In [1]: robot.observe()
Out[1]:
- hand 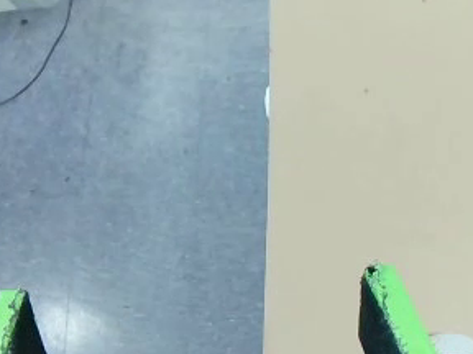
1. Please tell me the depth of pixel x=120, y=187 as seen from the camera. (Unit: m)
1.47 m
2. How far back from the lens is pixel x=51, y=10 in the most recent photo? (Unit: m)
1.62 m
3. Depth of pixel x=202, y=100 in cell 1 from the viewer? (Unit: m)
1.47 m
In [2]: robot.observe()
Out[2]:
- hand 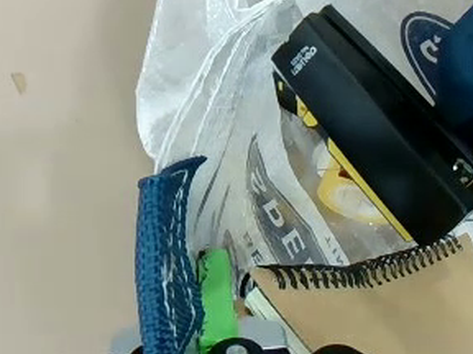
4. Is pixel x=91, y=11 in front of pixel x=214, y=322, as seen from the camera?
no
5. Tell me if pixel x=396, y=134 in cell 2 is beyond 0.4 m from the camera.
no
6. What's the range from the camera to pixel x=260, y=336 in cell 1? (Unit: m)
1.33 m
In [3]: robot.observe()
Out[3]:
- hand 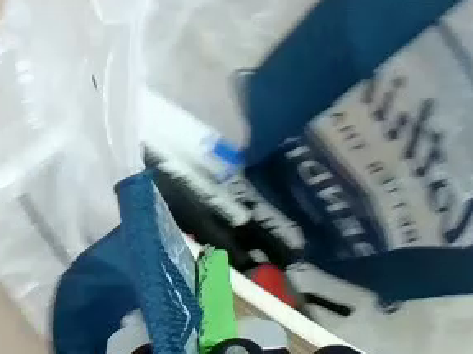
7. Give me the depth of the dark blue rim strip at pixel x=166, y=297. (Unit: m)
0.11 m
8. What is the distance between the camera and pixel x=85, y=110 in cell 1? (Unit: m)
1.53 m
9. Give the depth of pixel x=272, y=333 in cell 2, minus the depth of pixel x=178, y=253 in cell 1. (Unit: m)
-1.29 m
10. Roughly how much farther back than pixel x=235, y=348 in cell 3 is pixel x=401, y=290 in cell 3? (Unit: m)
0.17 m
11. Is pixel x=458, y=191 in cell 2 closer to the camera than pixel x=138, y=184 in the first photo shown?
yes
